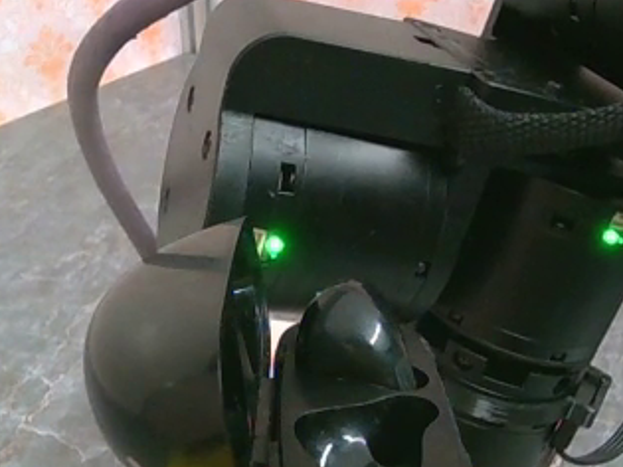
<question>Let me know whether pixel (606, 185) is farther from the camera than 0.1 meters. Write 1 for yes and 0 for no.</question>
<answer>1</answer>
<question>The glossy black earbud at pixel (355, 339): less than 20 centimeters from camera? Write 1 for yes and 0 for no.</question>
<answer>1</answer>
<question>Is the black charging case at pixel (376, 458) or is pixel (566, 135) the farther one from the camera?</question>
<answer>Pixel (566, 135)</answer>
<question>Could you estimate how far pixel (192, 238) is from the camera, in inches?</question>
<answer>3.6 inches</answer>
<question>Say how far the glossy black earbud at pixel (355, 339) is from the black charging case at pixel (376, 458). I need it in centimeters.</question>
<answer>1.4 centimeters</answer>
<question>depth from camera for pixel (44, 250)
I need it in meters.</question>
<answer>0.543 meters</answer>
